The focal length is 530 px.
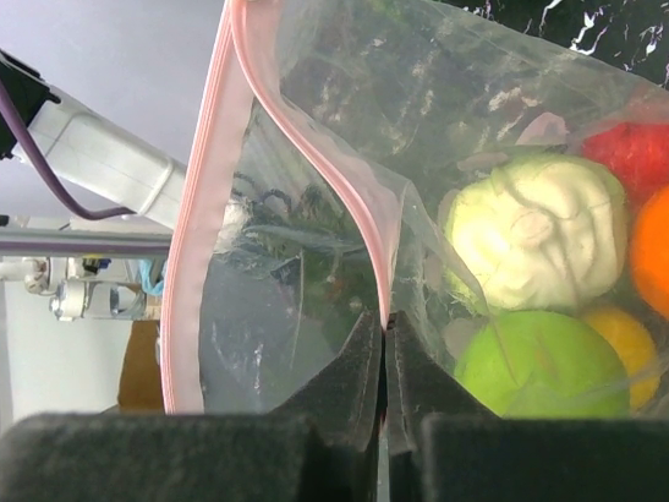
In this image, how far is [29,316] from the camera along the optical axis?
8.258ft

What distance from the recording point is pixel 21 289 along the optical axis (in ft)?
8.389

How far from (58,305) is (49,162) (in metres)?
0.634

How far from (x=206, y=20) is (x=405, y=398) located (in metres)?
0.730

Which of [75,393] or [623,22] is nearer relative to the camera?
[623,22]

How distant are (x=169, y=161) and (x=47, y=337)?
2.368 m

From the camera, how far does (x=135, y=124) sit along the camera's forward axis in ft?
2.574

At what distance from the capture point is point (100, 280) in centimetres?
100.0

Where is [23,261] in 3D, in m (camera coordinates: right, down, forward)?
(-0.766, 0.026, 1.400)

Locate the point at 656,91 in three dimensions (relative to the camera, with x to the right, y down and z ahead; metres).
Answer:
(0.214, -0.107, 0.329)

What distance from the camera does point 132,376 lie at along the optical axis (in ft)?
4.604

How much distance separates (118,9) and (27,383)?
218.1cm

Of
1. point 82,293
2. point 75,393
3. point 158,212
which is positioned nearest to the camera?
point 158,212

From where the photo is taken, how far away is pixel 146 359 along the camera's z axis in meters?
1.366

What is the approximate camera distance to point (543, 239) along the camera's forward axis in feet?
0.793

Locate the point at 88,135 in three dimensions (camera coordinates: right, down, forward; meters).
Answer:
(-0.184, -0.087, 0.420)

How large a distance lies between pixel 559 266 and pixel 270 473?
23.8 centimetres

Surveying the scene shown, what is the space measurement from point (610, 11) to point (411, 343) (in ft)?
1.216

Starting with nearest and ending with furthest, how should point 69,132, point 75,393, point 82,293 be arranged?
point 69,132, point 82,293, point 75,393

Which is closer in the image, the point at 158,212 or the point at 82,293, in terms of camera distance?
the point at 158,212

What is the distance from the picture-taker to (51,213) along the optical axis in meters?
0.817

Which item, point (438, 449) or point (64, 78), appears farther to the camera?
point (64, 78)

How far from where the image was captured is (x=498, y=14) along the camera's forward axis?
0.450m
